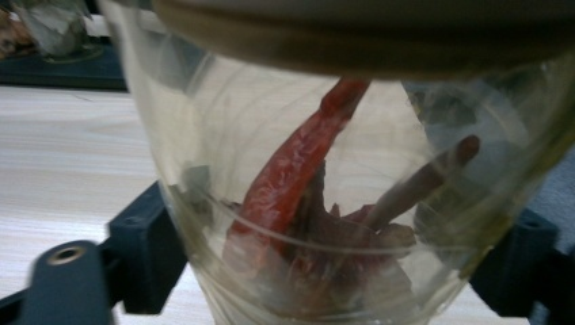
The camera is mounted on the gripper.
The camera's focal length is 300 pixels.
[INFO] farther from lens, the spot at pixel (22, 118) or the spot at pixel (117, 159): the spot at pixel (22, 118)
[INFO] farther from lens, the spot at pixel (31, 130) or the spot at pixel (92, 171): the spot at pixel (31, 130)
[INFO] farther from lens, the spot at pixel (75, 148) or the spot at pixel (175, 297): the spot at pixel (75, 148)
